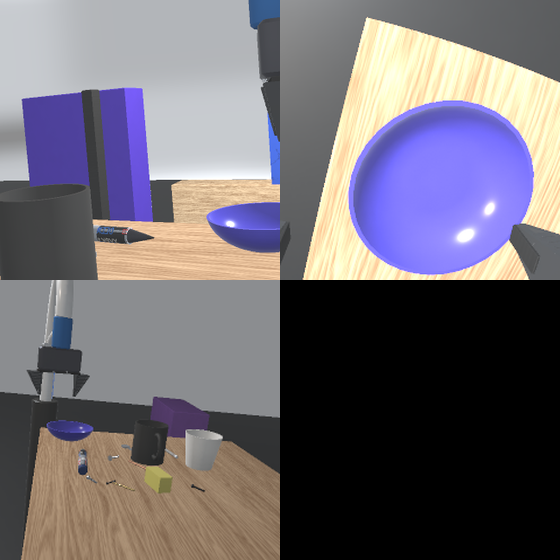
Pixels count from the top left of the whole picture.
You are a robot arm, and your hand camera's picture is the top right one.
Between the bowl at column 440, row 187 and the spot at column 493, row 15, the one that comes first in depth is the bowl at column 440, row 187.
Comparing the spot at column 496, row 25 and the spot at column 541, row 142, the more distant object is the spot at column 496, row 25.
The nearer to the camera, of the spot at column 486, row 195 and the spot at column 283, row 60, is the spot at column 486, row 195.
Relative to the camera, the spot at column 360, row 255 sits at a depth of 9 inches.
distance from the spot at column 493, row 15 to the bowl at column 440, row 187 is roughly 30 inches
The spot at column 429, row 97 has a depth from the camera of 8 inches.
